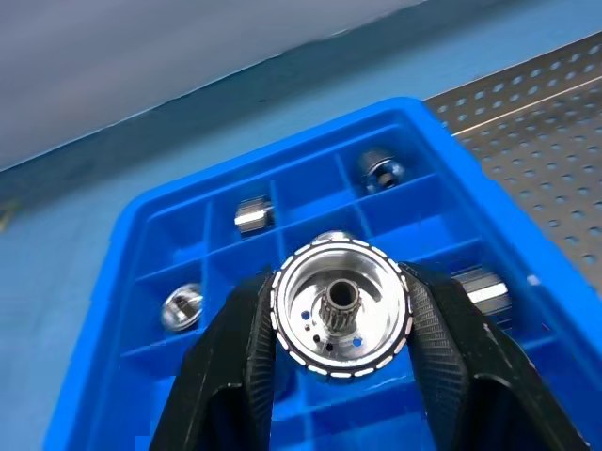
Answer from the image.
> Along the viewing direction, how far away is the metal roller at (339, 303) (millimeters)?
92 millimeters
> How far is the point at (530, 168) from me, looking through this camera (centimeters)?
24.6 centimeters
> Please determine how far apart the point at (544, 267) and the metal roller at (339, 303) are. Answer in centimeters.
9.5 centimeters
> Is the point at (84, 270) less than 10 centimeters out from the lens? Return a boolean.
false
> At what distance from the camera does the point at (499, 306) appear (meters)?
0.162 meters
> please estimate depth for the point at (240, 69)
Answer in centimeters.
52.8 centimeters
